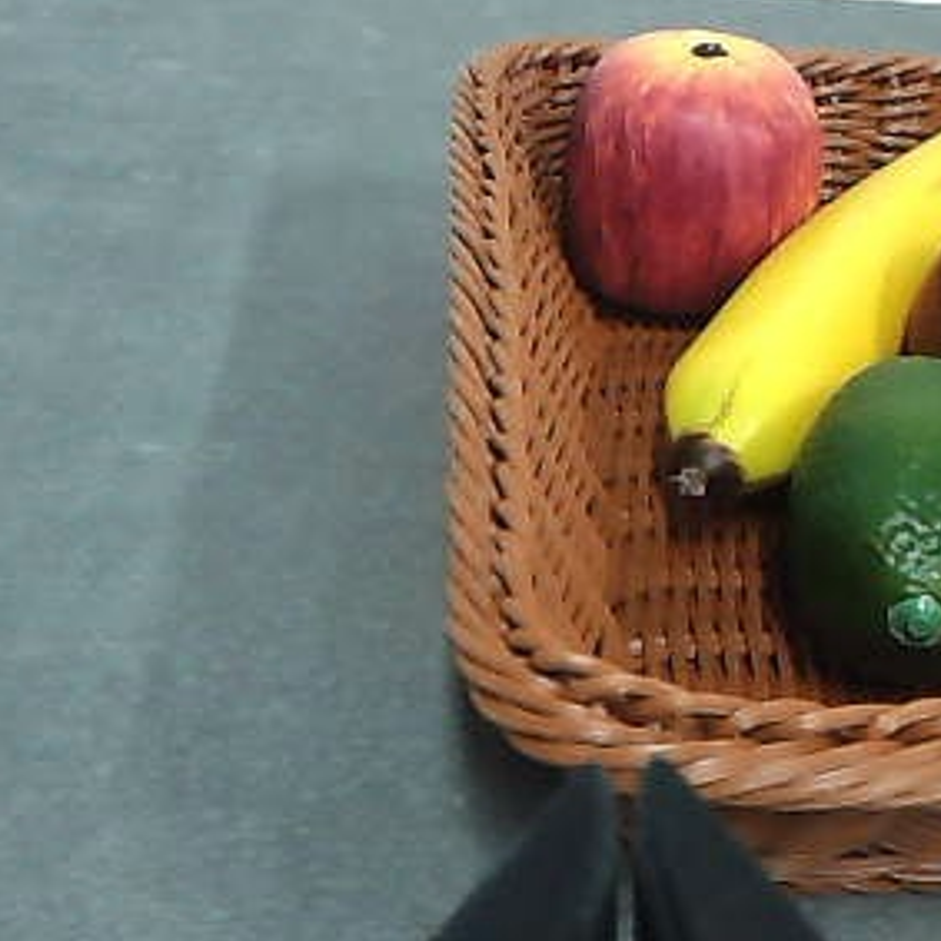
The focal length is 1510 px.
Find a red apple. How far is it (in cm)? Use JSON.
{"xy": [689, 171], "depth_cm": 37.4}
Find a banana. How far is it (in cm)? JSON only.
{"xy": [936, 231], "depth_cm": 37.2}
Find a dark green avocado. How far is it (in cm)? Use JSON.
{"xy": [936, 520], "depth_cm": 26.8}
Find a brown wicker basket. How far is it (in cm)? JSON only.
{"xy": [533, 640], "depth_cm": 21.7}
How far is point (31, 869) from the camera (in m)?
0.251
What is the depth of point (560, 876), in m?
0.100
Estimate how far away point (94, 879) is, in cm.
25.0
